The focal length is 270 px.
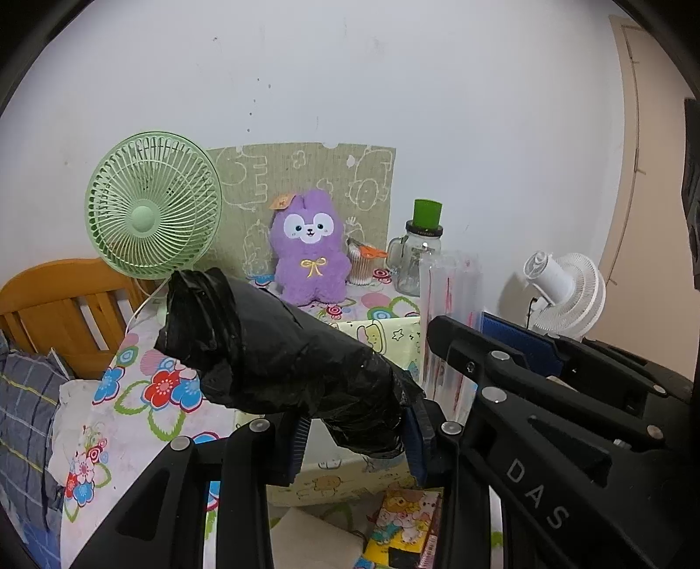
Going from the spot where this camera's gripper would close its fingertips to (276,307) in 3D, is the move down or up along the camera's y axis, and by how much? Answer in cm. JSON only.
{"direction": "up", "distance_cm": 3.4}

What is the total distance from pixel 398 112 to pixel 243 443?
1.979ft

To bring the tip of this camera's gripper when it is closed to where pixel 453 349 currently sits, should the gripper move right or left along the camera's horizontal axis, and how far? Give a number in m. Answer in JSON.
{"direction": "right", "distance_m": 0.041}

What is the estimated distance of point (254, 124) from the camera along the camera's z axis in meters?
0.407

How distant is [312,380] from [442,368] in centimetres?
9.3

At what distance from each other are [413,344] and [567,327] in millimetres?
584

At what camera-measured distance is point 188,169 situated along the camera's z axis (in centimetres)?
25.8

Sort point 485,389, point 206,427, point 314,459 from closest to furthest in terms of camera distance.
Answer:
point 485,389
point 314,459
point 206,427

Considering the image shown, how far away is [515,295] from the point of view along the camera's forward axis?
32.36 inches

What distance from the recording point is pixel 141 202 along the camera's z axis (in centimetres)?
23.9

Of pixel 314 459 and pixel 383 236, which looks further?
pixel 383 236

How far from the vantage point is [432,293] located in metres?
0.125

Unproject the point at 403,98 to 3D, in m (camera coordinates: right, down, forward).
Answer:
(0.106, -0.435, 0.435)

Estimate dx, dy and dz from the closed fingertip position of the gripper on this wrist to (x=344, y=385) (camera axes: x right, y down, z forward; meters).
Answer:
(-0.002, -0.013, -0.058)

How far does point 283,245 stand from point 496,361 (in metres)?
0.439

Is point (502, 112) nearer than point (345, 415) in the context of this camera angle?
No

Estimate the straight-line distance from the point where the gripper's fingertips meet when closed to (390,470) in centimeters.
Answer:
9.8

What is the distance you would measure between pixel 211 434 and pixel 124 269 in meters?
0.264

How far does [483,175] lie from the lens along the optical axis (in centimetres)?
56.8

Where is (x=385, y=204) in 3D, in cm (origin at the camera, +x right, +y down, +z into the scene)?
(7.2, -22.4, 56.3)

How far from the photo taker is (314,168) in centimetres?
48.7

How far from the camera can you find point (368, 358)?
8.0 centimetres

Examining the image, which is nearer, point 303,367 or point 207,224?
point 303,367

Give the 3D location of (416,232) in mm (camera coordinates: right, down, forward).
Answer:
(115, -134, 468)

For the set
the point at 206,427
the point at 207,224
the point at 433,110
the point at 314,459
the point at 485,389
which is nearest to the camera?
the point at 485,389

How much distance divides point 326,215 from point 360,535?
48.7 centimetres

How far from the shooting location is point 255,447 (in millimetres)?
64
